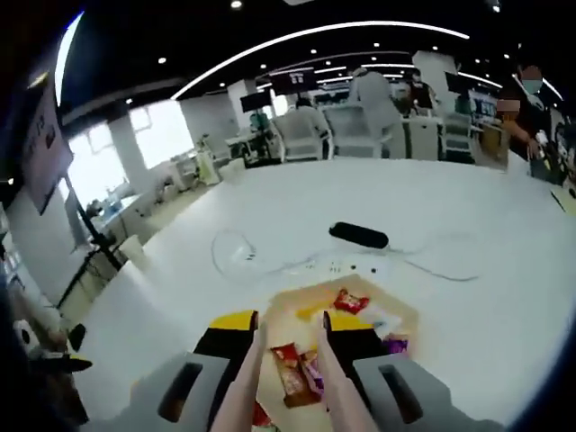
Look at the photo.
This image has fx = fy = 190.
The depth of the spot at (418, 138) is 71.0 inches.
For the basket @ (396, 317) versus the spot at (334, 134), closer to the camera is the basket @ (396, 317).
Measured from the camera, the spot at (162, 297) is 12.5 inches away.
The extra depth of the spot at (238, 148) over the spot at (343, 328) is 127.1 inches.
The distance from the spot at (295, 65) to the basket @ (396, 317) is 236.4 inches.
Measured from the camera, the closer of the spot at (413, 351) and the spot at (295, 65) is the spot at (413, 351).
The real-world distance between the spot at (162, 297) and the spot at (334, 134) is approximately 65.3 inches.
